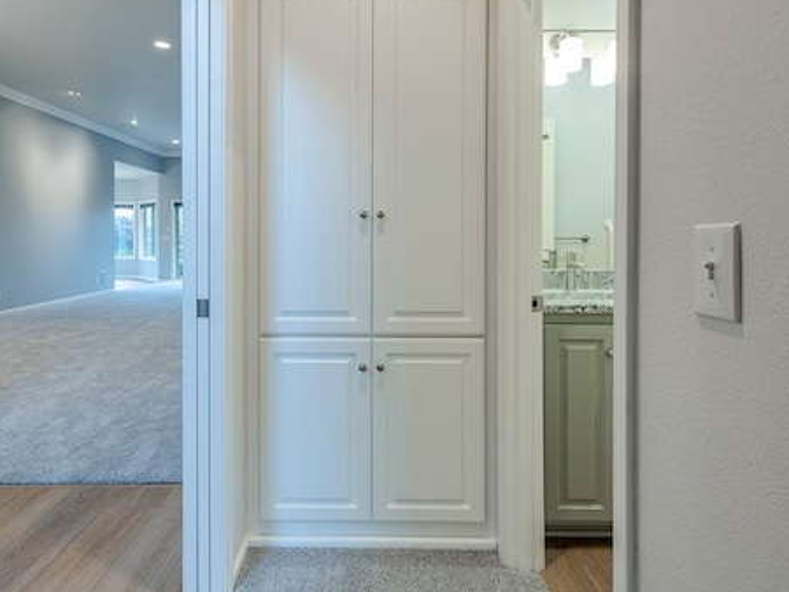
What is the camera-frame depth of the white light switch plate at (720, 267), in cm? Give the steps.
Opposite edges: (717, 224), (717, 320)
Actual size across the line of sight ≈ 12.3 cm
Apparent size = 320 − 224 = 96 px
Focal length ≈ 470 px
Distance = focal length × actual size / apparent size = 470 × 12.3 / 96 = 60.2 cm
